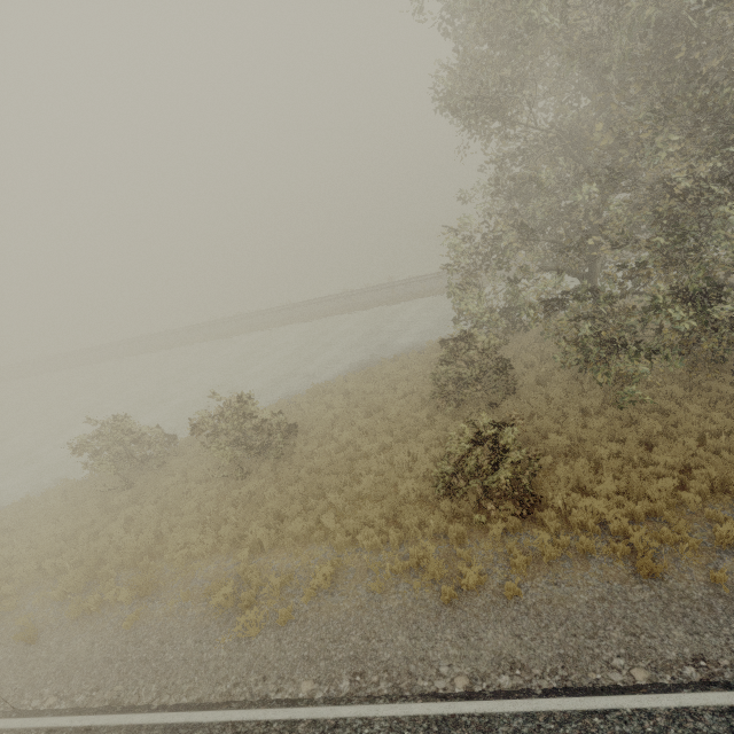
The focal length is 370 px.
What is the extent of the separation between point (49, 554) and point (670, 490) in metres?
18.5

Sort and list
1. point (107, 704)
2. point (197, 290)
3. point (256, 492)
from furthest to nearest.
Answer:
point (197, 290)
point (256, 492)
point (107, 704)

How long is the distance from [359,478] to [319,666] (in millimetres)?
5410

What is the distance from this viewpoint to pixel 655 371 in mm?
13508

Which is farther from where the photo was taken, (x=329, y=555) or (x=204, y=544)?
(x=204, y=544)

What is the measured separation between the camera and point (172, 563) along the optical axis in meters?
10.5

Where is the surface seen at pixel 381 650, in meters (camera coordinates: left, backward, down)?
(-0.29, -7.41, 5.73)

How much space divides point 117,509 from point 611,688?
51.9 feet

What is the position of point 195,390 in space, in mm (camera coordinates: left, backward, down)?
(11512, -24641, 1579)

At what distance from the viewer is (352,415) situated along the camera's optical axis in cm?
1588

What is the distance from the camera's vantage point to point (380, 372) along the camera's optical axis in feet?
63.0

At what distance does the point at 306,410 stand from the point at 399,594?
401 inches

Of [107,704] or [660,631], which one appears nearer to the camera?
[660,631]

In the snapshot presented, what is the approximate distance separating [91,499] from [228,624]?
9.54 metres

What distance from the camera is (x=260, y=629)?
823 cm

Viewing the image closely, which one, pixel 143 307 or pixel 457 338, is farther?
pixel 143 307

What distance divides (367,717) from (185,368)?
28.3 metres

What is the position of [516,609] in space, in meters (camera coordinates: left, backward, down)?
(-3.06, -7.51, 4.96)

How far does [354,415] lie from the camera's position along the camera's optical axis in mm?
15883

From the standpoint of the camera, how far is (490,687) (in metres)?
6.45

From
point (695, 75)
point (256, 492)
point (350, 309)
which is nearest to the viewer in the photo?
point (695, 75)

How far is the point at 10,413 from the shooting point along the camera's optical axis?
3098 centimetres

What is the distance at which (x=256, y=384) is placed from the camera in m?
22.8
